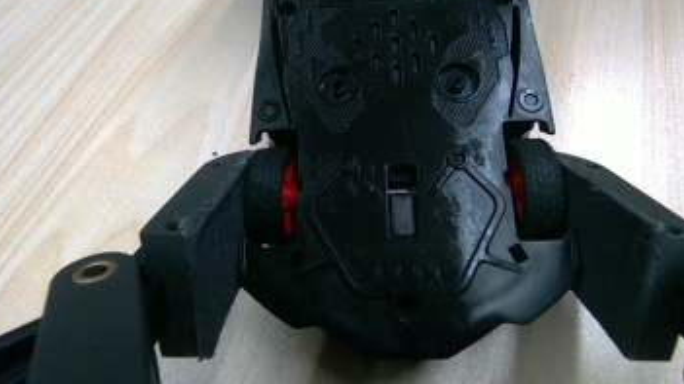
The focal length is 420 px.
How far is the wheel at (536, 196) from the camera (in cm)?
8.5
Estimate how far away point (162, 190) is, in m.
0.125
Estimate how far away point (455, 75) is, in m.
0.086
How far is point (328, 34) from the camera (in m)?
0.092
